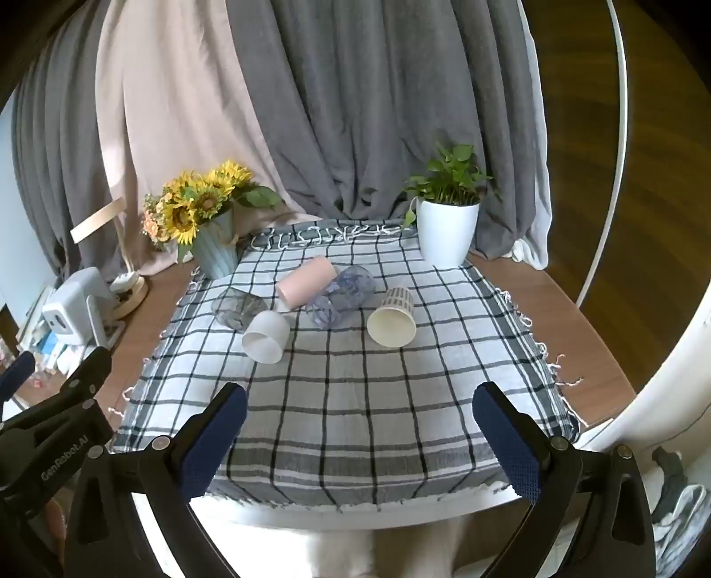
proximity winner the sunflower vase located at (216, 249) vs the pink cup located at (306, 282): The pink cup.
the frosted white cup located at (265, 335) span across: 6 centimetres.
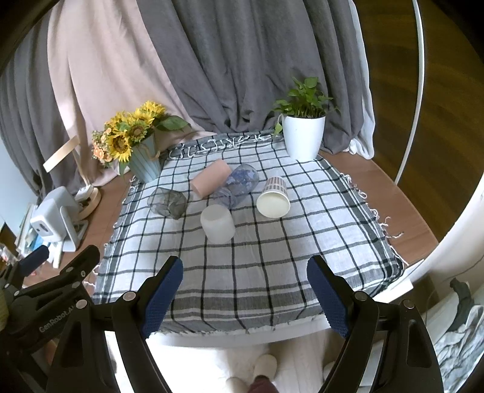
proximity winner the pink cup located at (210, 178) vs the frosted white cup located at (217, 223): The frosted white cup.
